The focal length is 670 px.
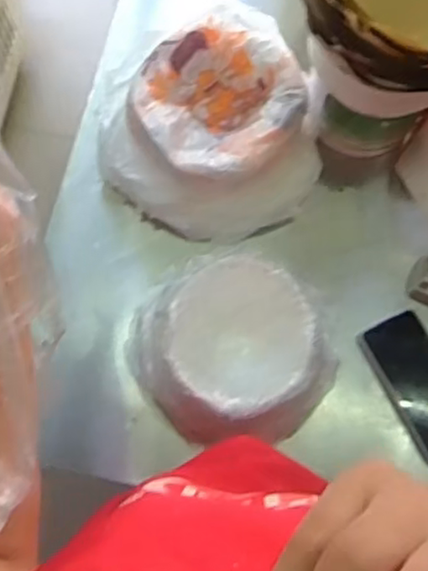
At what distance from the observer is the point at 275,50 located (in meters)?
0.765

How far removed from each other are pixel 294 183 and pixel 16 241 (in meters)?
0.477

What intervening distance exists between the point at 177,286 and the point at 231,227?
0.128 m

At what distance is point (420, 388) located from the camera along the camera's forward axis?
78.2 cm

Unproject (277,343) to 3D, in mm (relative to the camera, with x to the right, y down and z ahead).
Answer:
(76, 69, 800)

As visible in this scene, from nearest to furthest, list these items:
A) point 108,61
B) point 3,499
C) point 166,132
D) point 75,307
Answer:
point 3,499
point 166,132
point 108,61
point 75,307

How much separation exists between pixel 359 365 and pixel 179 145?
13.13 inches

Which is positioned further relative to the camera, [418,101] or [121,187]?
[121,187]

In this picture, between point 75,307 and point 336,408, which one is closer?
point 336,408

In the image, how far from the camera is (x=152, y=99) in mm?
749

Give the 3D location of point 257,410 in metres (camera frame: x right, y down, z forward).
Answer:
(0.043, 0.122, 0.664)

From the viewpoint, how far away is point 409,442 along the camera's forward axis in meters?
0.768

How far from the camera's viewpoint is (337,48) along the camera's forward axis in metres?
0.652

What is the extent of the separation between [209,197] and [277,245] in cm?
13.6

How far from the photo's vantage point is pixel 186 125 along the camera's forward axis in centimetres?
77.5

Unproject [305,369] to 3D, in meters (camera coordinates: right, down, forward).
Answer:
(0.093, 0.086, 0.685)

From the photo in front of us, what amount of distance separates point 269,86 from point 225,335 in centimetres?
29.9

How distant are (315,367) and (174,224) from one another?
24.3 cm

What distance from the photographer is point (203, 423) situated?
68.4 cm

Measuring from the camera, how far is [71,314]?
38.82 inches

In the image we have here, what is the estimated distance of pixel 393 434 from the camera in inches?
30.39

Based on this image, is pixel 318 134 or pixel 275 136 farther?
pixel 318 134

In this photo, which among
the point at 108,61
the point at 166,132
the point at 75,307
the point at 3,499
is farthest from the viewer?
the point at 75,307
